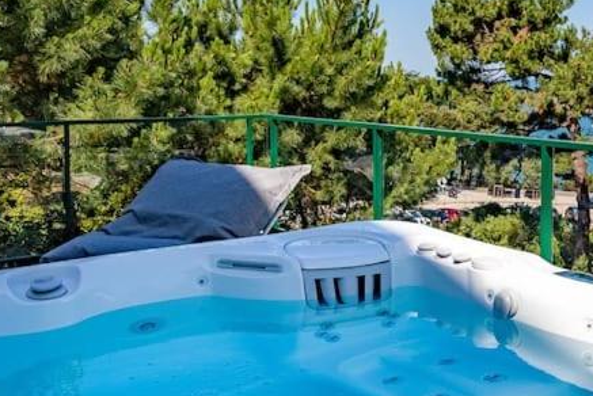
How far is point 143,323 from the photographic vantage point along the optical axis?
9.64 ft

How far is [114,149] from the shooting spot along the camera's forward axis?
490 cm

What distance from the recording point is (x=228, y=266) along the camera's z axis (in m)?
3.04

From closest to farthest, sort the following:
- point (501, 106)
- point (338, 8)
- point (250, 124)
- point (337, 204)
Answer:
point (250, 124), point (337, 204), point (338, 8), point (501, 106)

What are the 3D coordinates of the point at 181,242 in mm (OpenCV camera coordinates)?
(-488, 182, 3407)

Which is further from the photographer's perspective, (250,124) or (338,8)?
(338,8)

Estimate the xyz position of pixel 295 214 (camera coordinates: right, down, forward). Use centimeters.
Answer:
(1, 14, 680)

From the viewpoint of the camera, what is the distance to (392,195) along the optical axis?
15.1ft

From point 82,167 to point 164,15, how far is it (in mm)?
3725

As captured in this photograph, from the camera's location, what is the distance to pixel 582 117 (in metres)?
11.7

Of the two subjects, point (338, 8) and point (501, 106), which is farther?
point (501, 106)

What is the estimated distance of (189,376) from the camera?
2.64 metres

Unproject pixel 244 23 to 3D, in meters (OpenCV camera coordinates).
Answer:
(-0.55, -1.89, 8.07)

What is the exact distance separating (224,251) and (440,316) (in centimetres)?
89

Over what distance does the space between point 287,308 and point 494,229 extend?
165 cm

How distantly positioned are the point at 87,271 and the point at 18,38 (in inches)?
165

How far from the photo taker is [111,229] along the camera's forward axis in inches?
141

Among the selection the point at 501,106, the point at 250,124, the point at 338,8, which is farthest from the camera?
the point at 501,106

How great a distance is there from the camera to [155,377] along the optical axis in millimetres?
2636

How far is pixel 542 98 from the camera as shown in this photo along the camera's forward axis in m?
12.0

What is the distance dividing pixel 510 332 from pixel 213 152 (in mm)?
3858

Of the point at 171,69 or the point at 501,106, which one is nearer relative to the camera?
the point at 171,69

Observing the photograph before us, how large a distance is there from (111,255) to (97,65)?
419cm
